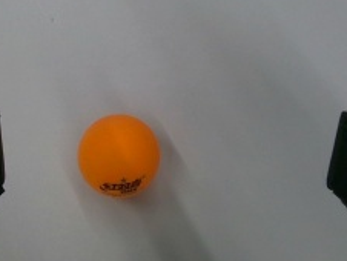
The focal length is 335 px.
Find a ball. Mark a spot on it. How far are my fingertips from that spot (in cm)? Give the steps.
Where the fingertips would meet: pixel (157, 113), depth ~ 11.2 cm
Ball: pixel (119, 157), depth ~ 14.8 cm
Ahead = object depth - fingertip depth = 14.8 - 11.2 = 3.6 cm
Right of the fingertips ~ -1.4 cm
Down from the fingertips ~ 2.2 cm
Total distance = sqrt(ahead**2 + right**2 + down**2) = sqrt(3.6**2 + (-1.4)**2 + 2.2**2) = 4.4 cm
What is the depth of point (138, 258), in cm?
16.5
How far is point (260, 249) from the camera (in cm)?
16.7
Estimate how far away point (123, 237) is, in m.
0.169
